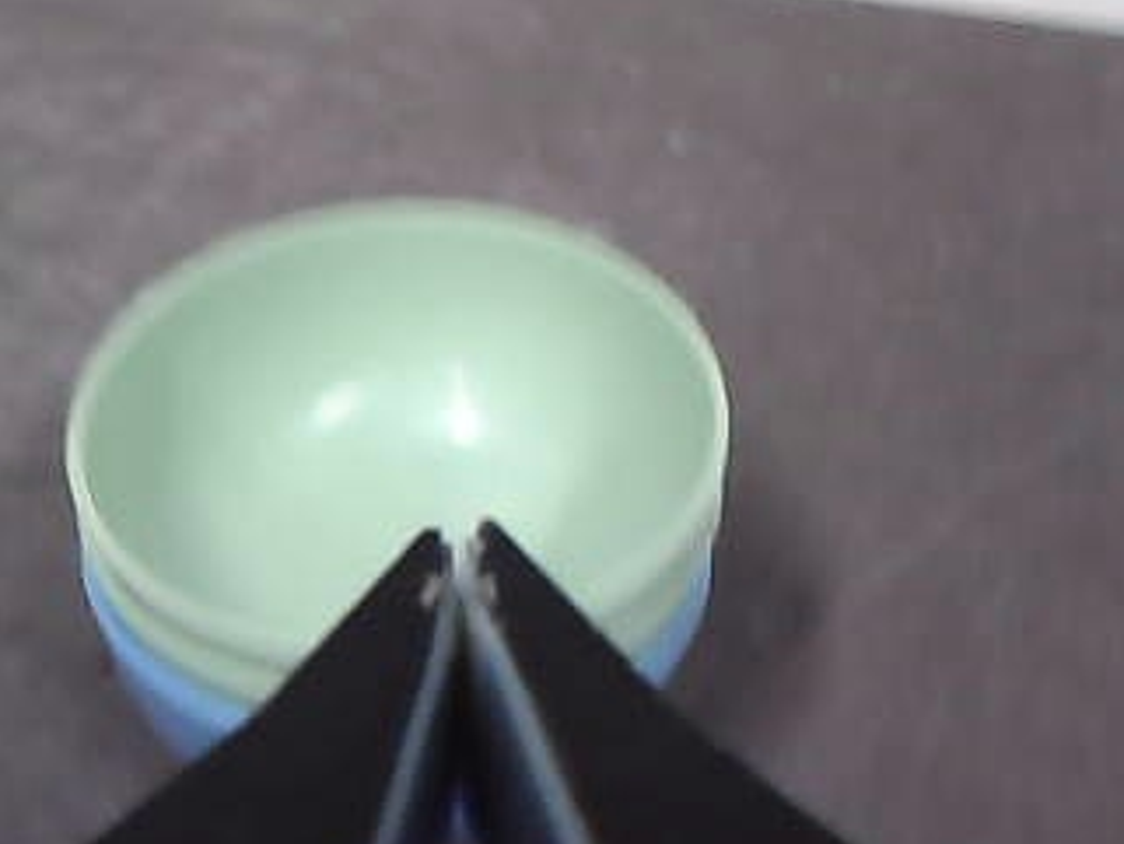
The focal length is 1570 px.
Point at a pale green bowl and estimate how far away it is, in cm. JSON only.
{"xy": [351, 376], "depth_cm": 38.9}
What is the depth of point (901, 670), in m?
0.384
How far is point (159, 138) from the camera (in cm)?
60.5
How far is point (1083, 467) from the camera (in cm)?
45.5
